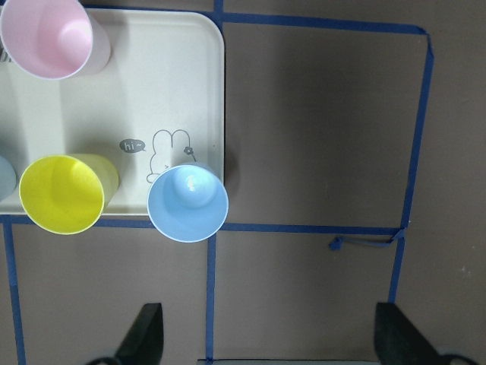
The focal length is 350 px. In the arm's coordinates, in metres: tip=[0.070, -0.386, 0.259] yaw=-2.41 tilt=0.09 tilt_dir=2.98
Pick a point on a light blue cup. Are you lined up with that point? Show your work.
Light blue cup: at (187, 204)
Where the gripper would land: (243, 191)
Error right in the picture ≈ -0.066 m
Error up in the picture ≈ -0.012 m
Picture right, in the arm's axes = (cos(yaw), sin(yaw)) = (cos(-2.41), sin(-2.41)) = (-0.744, -0.668)
Picture up, in the arm's axes = (-sin(yaw), cos(yaw)) = (0.668, -0.744)
Move = error right × picture right + error up × picture up = -0.066 × (-0.744, -0.668) + (-0.012) × (0.668, -0.744) = (0.041, 0.053) m
New position = tip + move = (0.070, -0.386) + (0.041, 0.053) = (0.111, -0.333) m
Distance to move = √(0.041² + 0.053²) = 0.067 m
Lined up (within 0.02 m)? 0.067 ≥ 0.02, so no
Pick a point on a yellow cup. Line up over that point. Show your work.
Yellow cup: at (66, 190)
Where the gripper would land: (243, 191)
Error right in the picture ≈ -0.192 m
Error up in the picture ≈ 0.014 m
Picture right, in the arm's axes = (cos(yaw), sin(yaw)) = (cos(-2.41), sin(-2.41)) = (-0.744, -0.668)
Picture up, in the arm's axes = (-sin(yaw), cos(yaw)) = (0.668, -0.744)
Move = error right × picture right + error up × picture up = -0.192 × (-0.744, -0.668) + 0.014 × (0.668, -0.744) = (0.152, 0.118) m
New position = tip + move = (0.070, -0.386) + (0.152, 0.118) = (0.222, -0.268) m
Distance to move = √(0.152² + 0.118²) = 0.192 m
Lined up before the move (within 0.02 m)? 0.192 ≥ 0.02, so no
